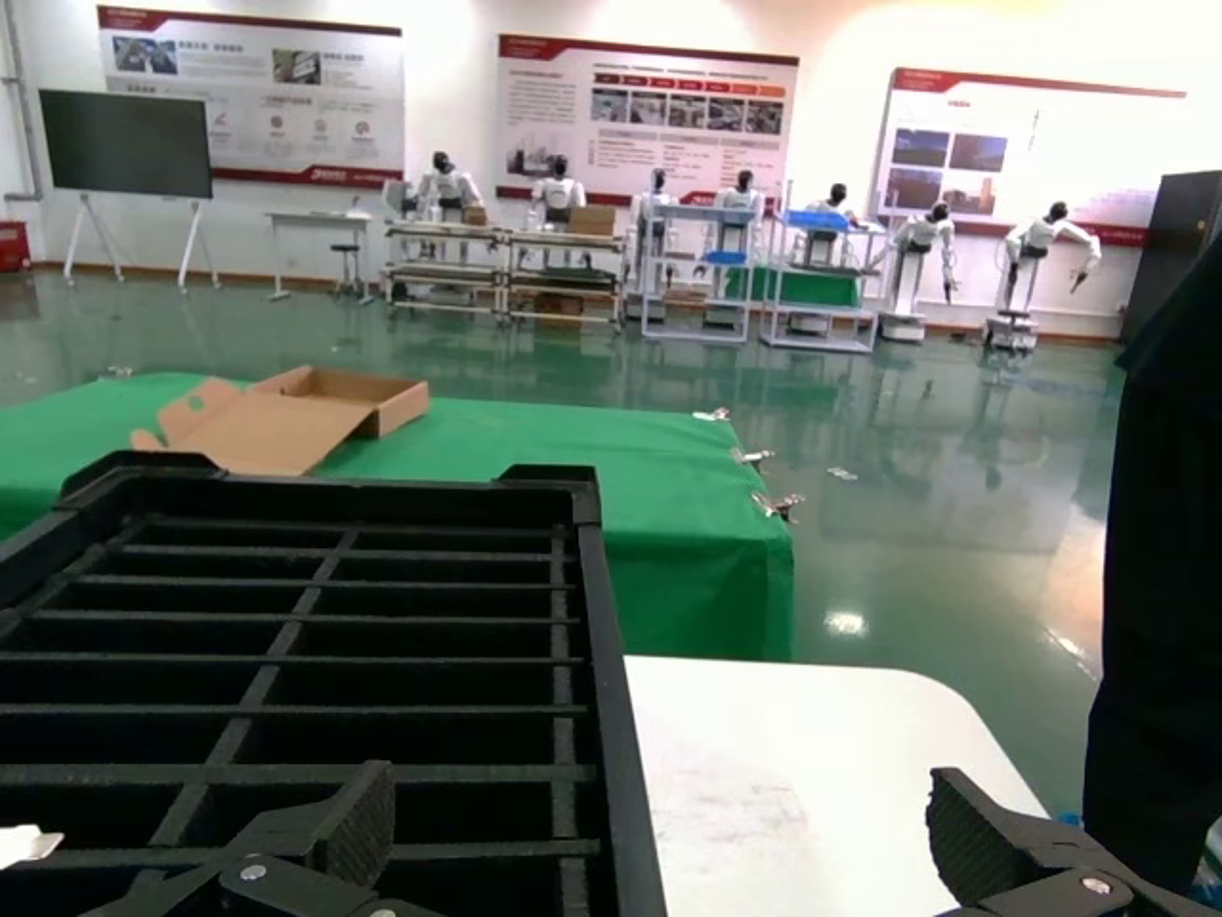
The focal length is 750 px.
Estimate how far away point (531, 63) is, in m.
7.561
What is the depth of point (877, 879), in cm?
45.1
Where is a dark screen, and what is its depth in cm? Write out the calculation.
Location: (125, 144)
Endpoints: (47, 138), (207, 149)
Apparent span = sqrt((207 - 47)^2 + (149 - 138)^2) = 160 px
Real span: about 142.5 cm
Depth = focal length * real span / apparent span = 750 * 142.5 / 160 = 668.0 cm
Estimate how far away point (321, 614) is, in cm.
41.9
